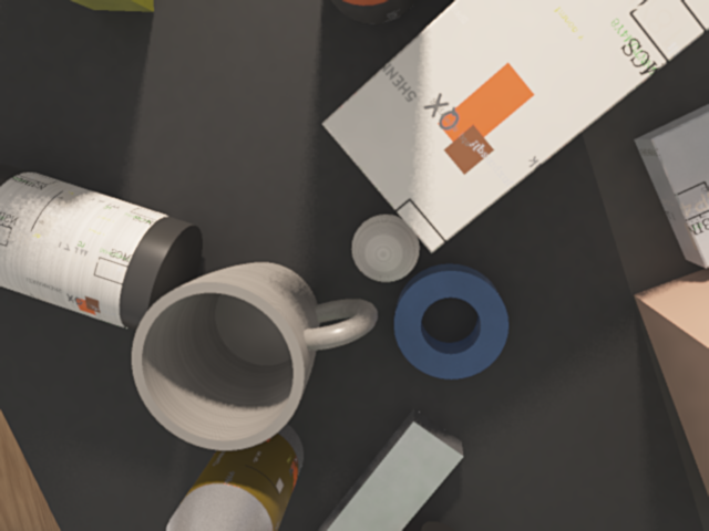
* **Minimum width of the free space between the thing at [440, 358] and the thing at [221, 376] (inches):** 0.6
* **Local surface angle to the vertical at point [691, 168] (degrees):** 90
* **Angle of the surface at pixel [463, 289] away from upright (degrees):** 90
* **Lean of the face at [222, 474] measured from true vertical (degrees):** 0
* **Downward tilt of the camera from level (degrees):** 77
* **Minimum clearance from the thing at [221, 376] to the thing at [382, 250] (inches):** 0.5
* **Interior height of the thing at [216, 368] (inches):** 3.1
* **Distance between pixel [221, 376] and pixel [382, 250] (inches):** 4.6
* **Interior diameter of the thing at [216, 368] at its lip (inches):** 2.8
